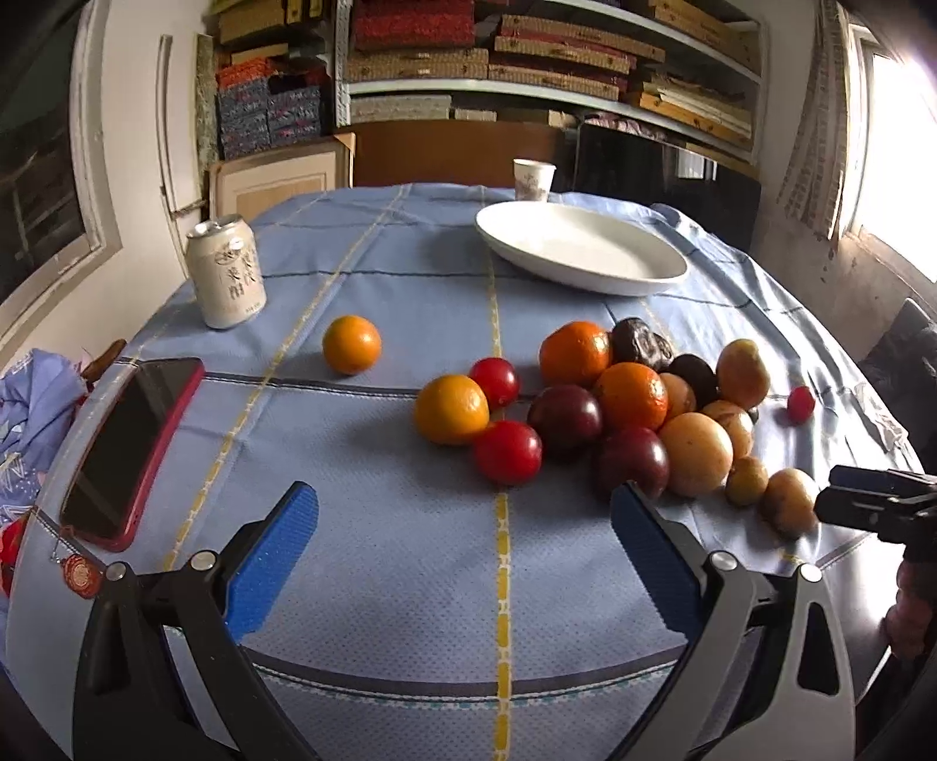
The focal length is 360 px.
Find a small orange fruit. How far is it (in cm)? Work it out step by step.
Position in the image: (349, 342)
Opposite edges: (330, 366), (372, 324)
Span in pixels = √((372 − 330)² + (366 − 324)²) = 59 px
Real span ≈ 3.8 cm
Distance from the camera = focal length × real span / span in pixels = 360 × 3.8 / 59 = 23.2 cm
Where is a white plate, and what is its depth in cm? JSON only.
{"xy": [574, 247], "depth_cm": 41.8}
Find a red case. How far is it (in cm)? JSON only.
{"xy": [157, 448], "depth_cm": 16.1}
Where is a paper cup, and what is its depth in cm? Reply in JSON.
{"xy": [532, 175], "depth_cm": 52.3}
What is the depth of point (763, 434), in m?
0.201
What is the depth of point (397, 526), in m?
0.152
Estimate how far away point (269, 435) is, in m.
0.189
